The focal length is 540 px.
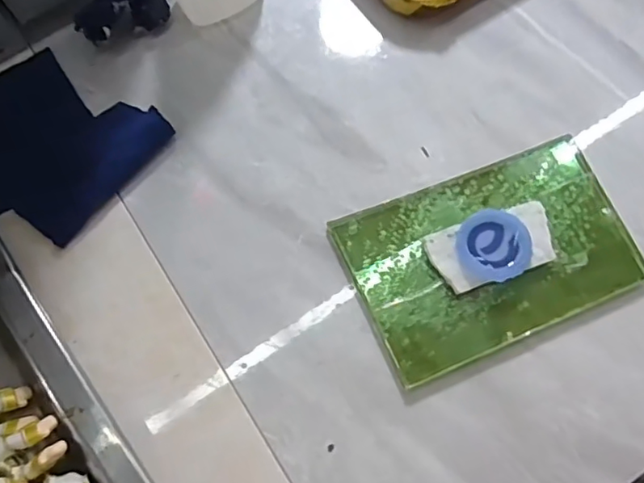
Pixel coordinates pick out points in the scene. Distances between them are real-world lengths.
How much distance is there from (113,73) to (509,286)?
195mm

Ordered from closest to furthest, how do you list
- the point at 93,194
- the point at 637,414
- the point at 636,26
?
the point at 637,414 < the point at 93,194 < the point at 636,26

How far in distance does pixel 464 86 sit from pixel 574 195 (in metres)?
0.066

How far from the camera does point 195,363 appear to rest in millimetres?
204

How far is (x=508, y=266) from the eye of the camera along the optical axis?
205mm

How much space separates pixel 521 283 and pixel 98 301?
0.164 meters

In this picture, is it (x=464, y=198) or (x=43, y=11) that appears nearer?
(x=464, y=198)

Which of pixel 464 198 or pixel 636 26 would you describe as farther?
pixel 636 26

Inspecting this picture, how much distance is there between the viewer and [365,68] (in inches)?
9.66

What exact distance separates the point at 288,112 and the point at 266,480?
149 mm

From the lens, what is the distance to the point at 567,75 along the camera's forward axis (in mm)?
243

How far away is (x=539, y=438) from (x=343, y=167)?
12.5 cm

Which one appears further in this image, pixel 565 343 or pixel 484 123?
pixel 484 123

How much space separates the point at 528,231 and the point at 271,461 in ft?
0.412

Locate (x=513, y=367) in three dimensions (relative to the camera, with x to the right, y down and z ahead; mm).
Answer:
(69, 46, 203)

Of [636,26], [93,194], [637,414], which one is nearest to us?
[637,414]

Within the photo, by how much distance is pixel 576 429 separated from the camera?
0.195 metres

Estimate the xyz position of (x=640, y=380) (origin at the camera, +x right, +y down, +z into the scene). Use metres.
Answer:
(0.112, 0.049, 0.201)

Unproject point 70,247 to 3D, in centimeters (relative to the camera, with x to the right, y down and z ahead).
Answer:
(-10.4, 0.2, 21.8)

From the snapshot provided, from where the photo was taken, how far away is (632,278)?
0.690ft

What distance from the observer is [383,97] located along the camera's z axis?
240 mm

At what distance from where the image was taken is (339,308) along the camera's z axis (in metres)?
0.210

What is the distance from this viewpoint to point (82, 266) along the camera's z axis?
0.713 feet
